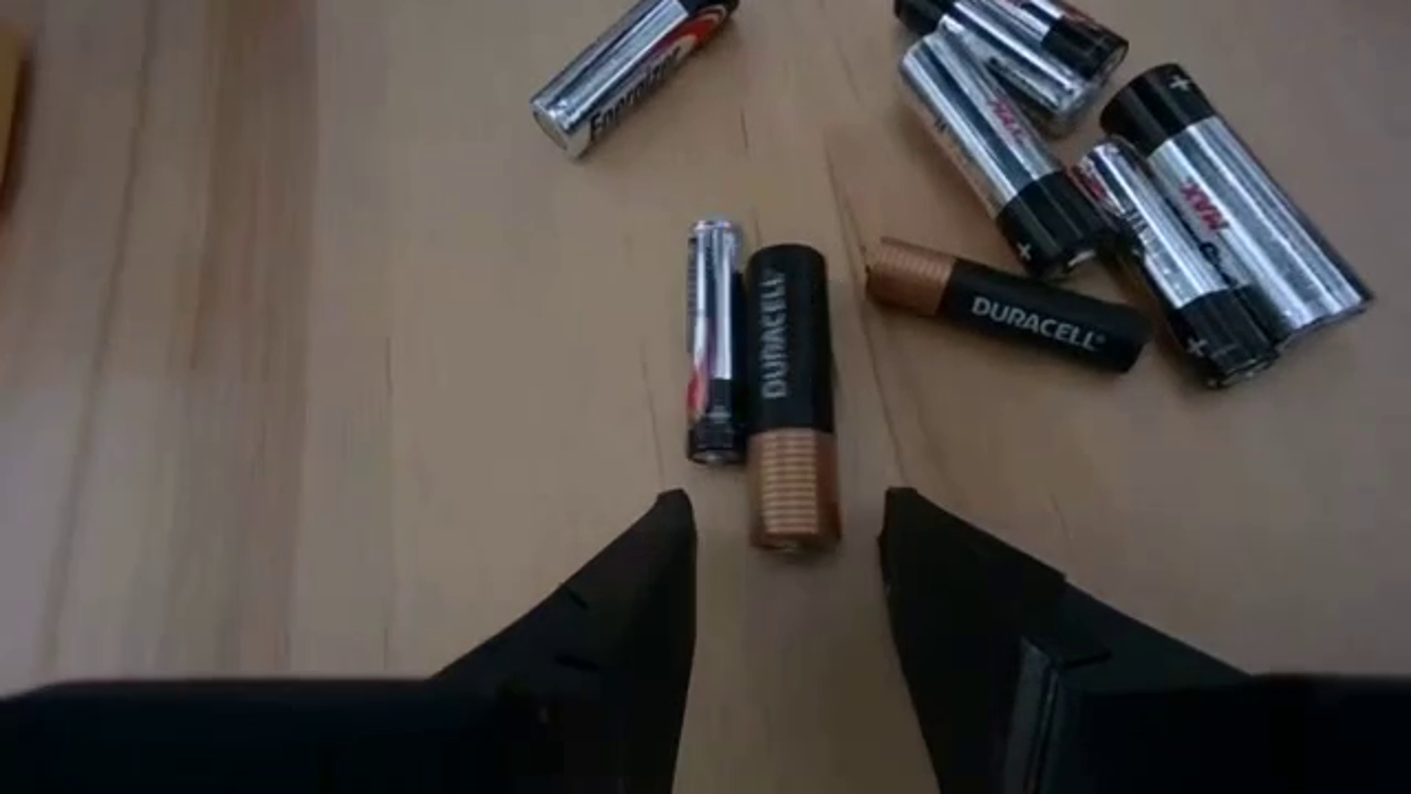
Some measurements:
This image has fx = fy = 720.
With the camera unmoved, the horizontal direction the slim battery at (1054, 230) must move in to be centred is left.
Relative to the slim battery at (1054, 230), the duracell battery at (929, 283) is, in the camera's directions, 2 centimetres to the left, 1 centimetre down and 0 centimetres forward.
